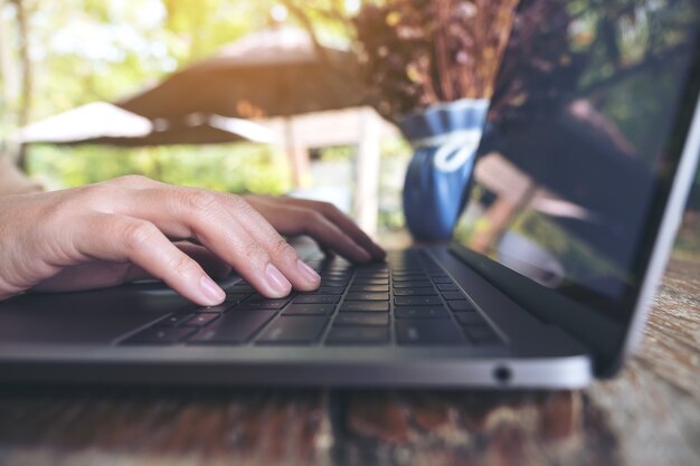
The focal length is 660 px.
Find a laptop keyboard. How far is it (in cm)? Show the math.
Position in the image: (339, 311)
Edges: (121, 341), (470, 301)
Size in pixels = √((470 − 121)² + (341 − 301)²) = 351 px
Physical size ≈ 11.6 cm
Distance from the camera = focal length × physical size / size in pixels = 660 × 11.6 / 351 = 21.8 cm
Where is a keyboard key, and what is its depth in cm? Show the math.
Position in the image: (234, 327)
Edges: (188, 342), (275, 313)
Size in pixels = √((275 − 188)² + (342 − 313)²) = 92 px
Physical size ≈ 2.8 cm
Distance from the camera = focal length × physical size / size in pixels = 660 × 2.8 / 92 = 20.1 cm
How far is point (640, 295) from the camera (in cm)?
18.1
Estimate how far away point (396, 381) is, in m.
0.175
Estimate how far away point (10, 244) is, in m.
0.243
